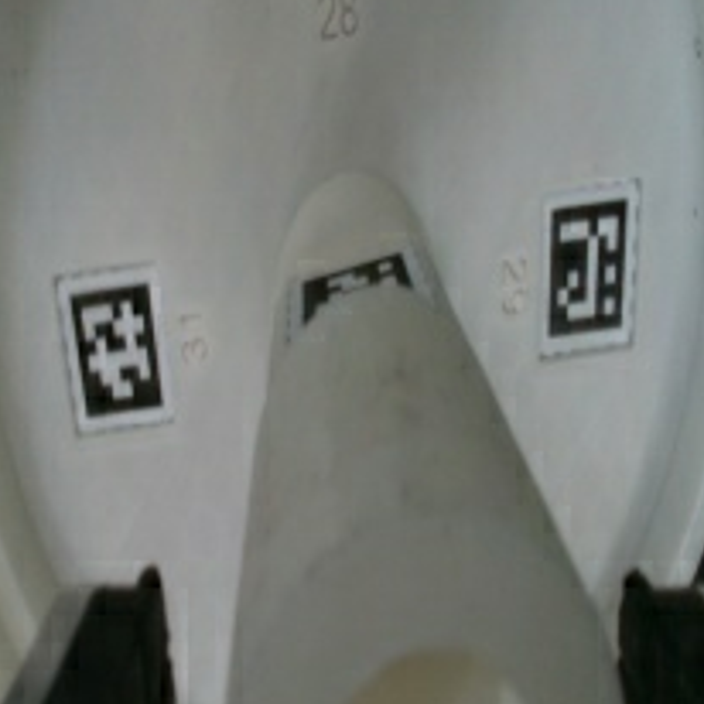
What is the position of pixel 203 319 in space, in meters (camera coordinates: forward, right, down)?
(0.143, -0.039, -0.005)

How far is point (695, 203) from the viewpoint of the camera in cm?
14.1

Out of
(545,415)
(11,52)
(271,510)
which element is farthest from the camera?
(545,415)

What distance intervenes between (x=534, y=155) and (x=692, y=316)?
0.170 feet

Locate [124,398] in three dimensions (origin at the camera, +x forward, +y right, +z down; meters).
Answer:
(0.146, -0.061, 0.007)

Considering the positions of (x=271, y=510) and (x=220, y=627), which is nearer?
(x=271, y=510)

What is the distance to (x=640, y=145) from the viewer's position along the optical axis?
139 mm

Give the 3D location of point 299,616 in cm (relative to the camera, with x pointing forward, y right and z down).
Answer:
(5.0, -0.5, 1.4)

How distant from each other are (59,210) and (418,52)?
0.092 meters

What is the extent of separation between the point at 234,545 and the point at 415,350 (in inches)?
3.92

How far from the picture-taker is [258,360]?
0.146 meters

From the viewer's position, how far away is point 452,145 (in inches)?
5.40

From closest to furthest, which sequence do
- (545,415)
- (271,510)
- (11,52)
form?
1. (271,510)
2. (11,52)
3. (545,415)

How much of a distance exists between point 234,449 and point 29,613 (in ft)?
0.192

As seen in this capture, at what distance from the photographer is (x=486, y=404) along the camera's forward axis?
2.83 inches

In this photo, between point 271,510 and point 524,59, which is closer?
point 271,510

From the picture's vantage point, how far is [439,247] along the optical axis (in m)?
0.142

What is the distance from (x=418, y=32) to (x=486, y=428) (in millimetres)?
83

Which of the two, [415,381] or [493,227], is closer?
[415,381]

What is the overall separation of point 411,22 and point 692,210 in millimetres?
80

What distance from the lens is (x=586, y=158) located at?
0.457 ft

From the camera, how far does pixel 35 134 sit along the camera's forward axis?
0.132m

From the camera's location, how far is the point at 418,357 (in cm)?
7.1
